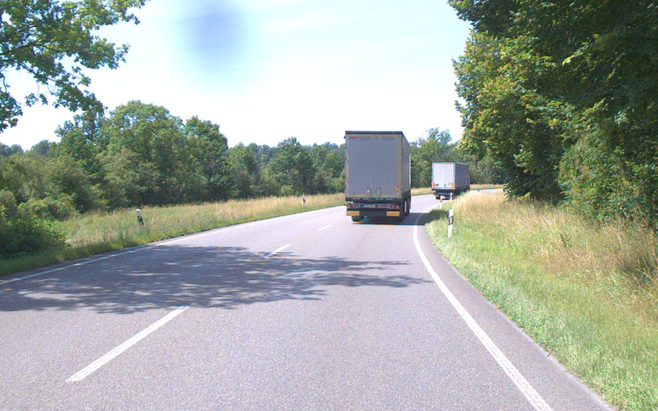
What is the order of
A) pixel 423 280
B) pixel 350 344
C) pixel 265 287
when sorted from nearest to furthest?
pixel 350 344, pixel 265 287, pixel 423 280

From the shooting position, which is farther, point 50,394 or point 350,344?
point 350,344

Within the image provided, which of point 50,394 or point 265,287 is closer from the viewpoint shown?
point 50,394

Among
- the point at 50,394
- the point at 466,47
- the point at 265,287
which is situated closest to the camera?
the point at 50,394

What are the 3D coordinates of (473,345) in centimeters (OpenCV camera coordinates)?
(145, 135, 796)

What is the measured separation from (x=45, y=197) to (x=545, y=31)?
184ft

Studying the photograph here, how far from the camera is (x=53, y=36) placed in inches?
697

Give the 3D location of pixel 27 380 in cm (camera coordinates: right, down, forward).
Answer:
(-239, 133, 643)

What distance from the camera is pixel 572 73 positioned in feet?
44.6

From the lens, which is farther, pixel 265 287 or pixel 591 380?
pixel 265 287

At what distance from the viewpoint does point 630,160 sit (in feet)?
61.7

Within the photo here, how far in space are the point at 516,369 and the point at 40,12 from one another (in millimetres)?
15108

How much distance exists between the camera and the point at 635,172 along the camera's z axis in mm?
18427

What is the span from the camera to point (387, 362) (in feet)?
23.7

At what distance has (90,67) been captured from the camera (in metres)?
19.5

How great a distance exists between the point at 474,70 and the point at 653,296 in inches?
881

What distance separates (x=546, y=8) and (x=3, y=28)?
43.2 feet

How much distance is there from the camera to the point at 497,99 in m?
30.1

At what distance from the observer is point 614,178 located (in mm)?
19835

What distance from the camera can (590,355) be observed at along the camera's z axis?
6854 millimetres

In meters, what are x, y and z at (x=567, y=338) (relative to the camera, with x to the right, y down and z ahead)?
(2.30, 1.21, 7.57)

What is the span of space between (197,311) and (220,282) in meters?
3.18

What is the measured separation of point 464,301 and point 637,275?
3003mm
